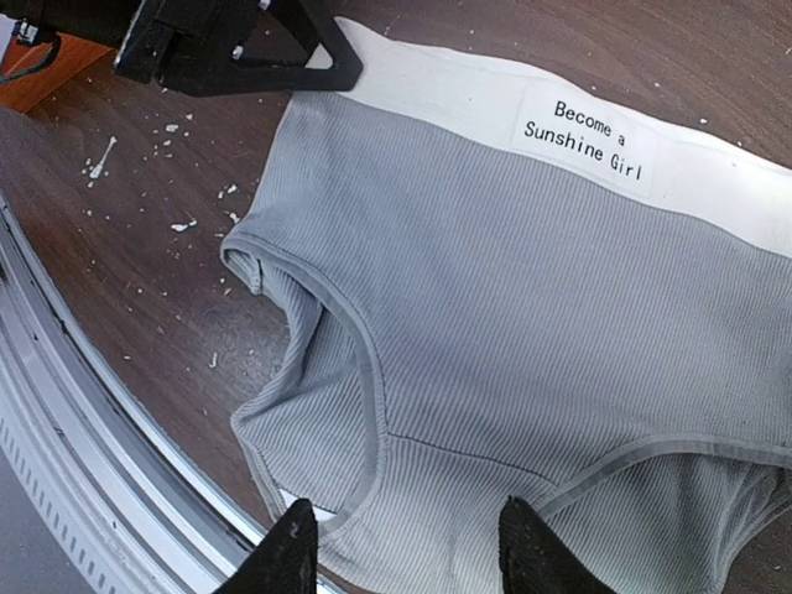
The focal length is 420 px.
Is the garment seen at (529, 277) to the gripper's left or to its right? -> right
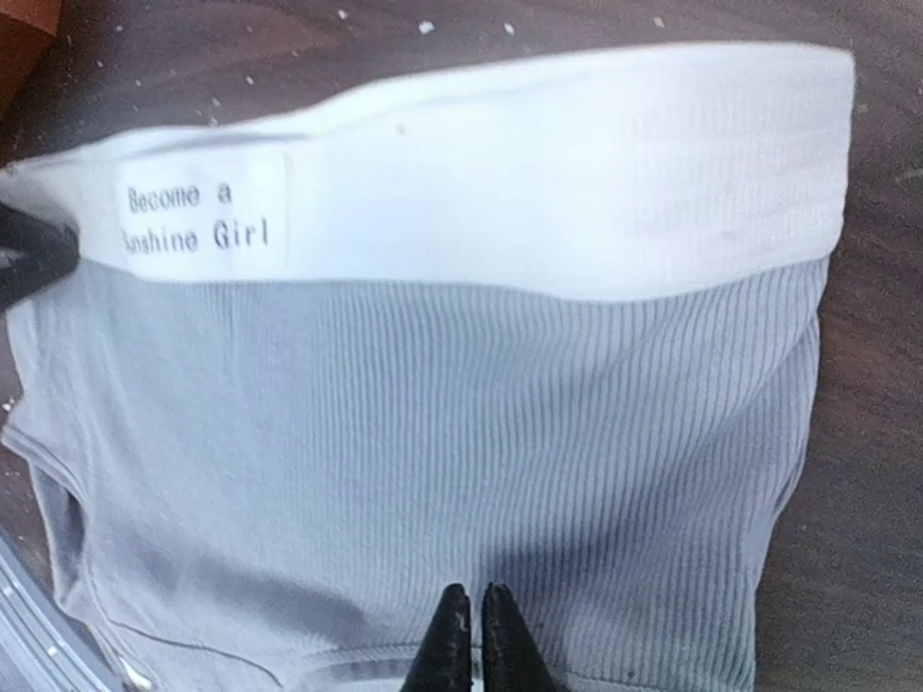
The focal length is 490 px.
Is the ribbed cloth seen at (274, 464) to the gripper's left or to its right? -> left
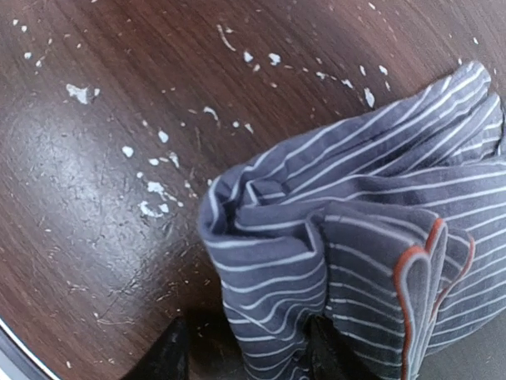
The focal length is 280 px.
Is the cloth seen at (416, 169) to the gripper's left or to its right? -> right
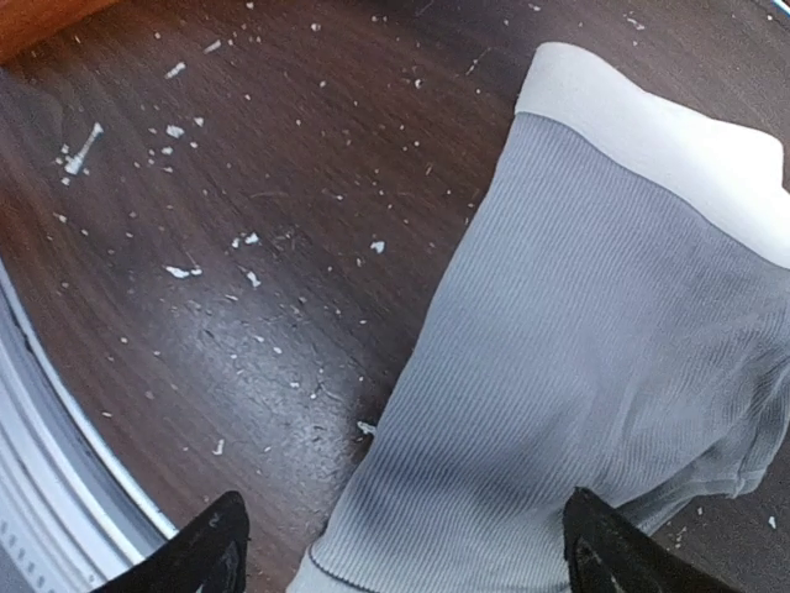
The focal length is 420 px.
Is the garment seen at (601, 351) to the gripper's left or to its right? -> right
